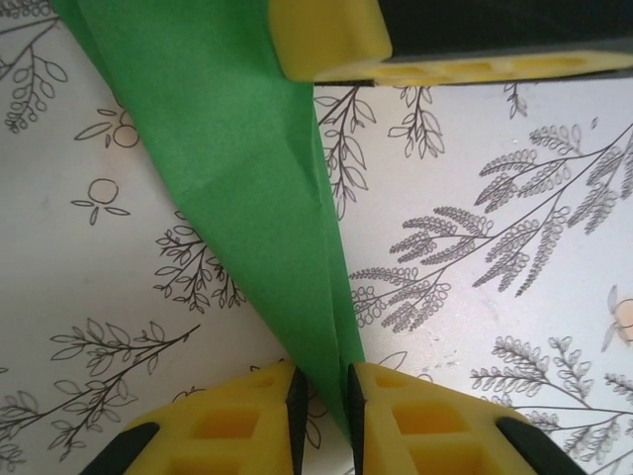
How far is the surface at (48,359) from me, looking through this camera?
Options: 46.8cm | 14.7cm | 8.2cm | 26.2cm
8.2cm

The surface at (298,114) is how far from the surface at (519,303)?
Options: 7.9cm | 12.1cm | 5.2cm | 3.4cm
7.9cm

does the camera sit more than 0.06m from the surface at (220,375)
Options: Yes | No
Yes

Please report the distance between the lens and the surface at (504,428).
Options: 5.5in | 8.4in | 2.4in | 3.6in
2.4in

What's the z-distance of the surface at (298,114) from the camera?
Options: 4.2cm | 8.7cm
8.7cm

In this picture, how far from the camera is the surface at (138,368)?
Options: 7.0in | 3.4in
3.4in

